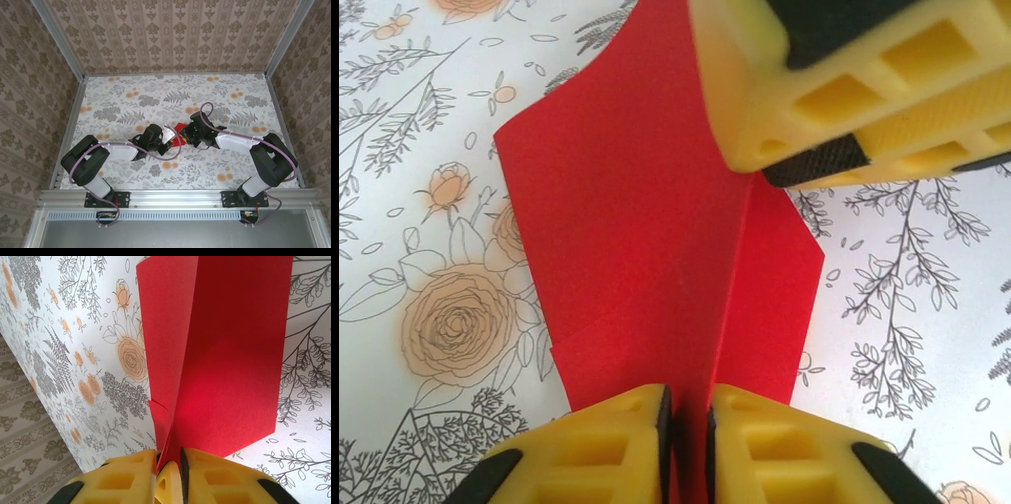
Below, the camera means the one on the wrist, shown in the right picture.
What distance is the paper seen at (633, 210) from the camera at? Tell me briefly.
That's 14.0 cm.
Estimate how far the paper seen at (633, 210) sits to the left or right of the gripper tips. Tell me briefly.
For the paper seen at (633, 210): 1.7 cm to the left.
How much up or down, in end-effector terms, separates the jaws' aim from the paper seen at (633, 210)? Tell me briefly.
Target offset 2.4 cm up.
